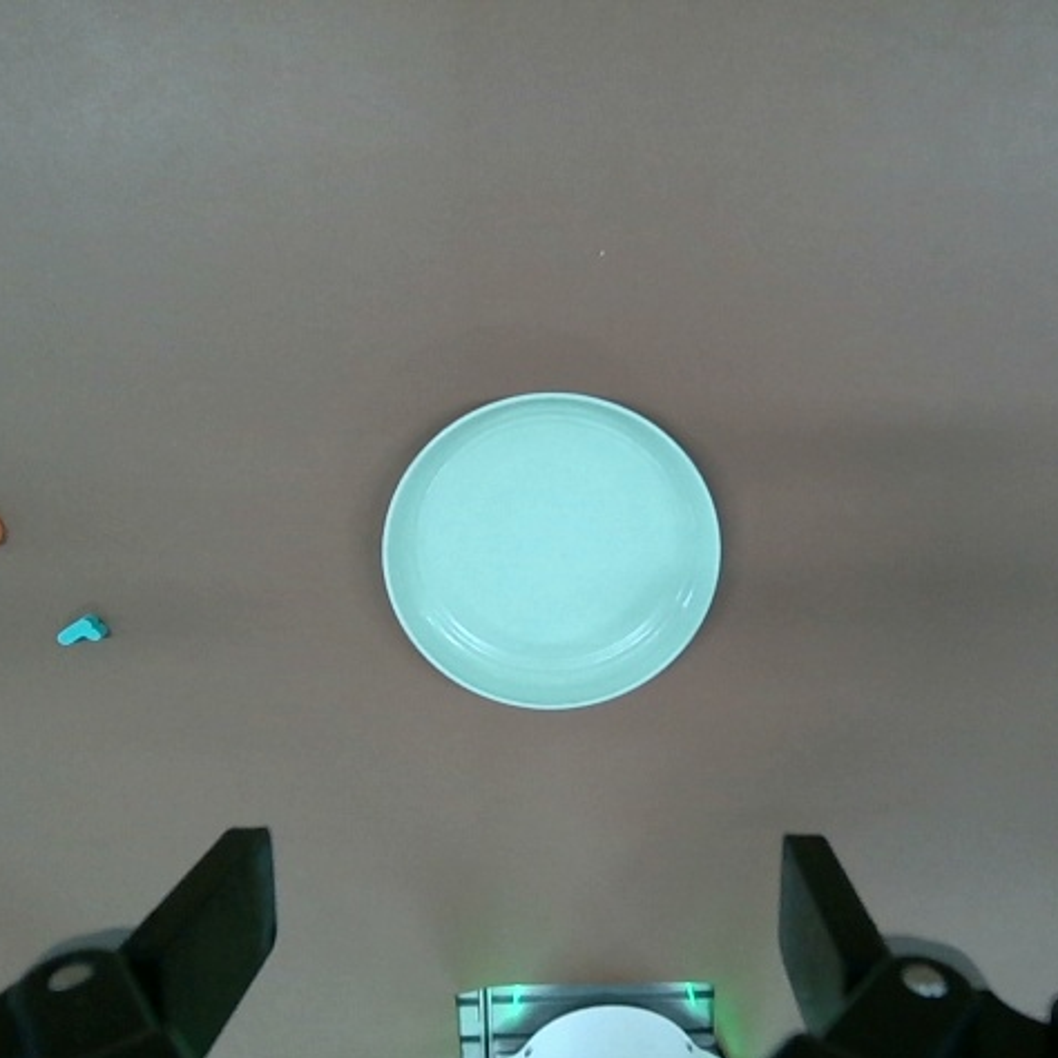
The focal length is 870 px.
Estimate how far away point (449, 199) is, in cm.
46.2
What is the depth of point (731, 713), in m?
0.579
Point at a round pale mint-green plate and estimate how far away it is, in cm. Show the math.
Pixel: (550, 530)
Edge pixels: (382, 551), (719, 551)
Apparent size = 719 - 382 = 337 px
Actual size ≈ 19.8 cm
Depth = focal length * actual size / apparent size = 870 * 19.8 / 337 = 51.1 cm
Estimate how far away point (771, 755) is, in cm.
59.1
